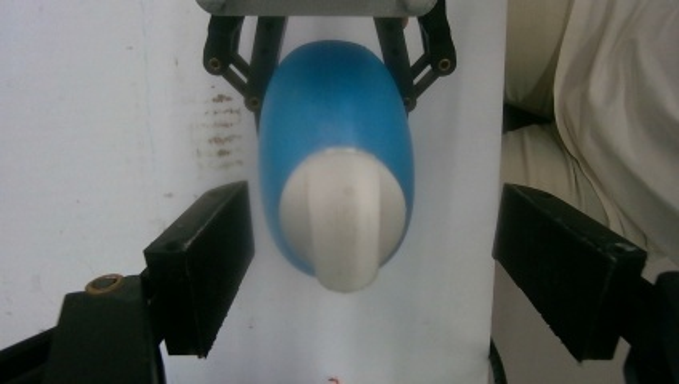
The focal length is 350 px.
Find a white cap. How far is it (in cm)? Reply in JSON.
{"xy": [343, 200], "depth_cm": 8.4}
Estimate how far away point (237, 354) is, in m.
0.32
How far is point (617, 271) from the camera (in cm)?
6.5
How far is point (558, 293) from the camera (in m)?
0.08
